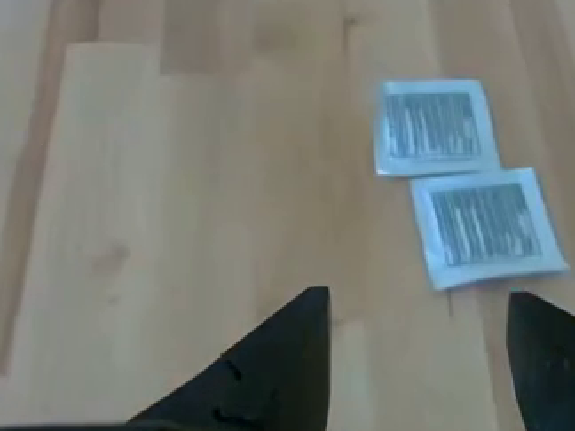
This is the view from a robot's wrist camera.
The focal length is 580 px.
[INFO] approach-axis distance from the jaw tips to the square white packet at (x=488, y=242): 0.126 m
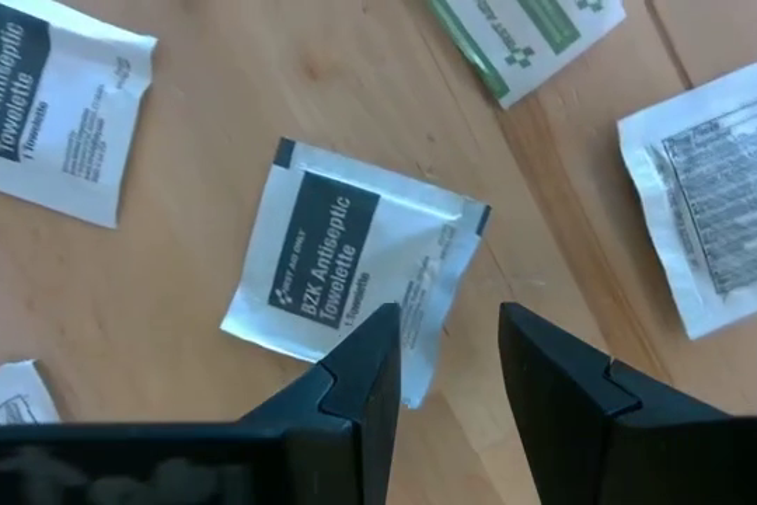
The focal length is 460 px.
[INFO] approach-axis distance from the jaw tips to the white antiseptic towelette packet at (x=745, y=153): 0.014 m
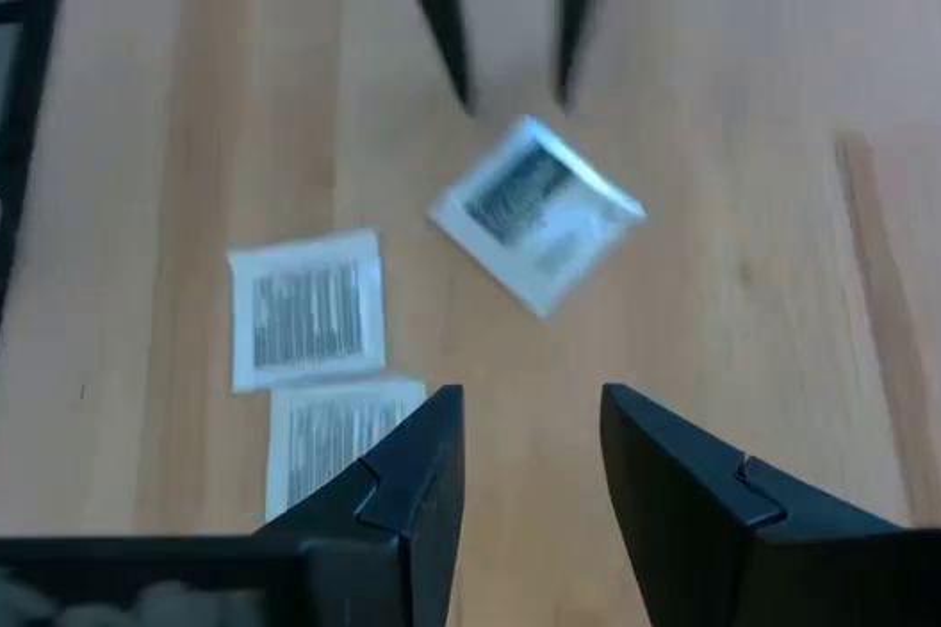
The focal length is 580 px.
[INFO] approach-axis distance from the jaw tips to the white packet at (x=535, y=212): 0.108 m
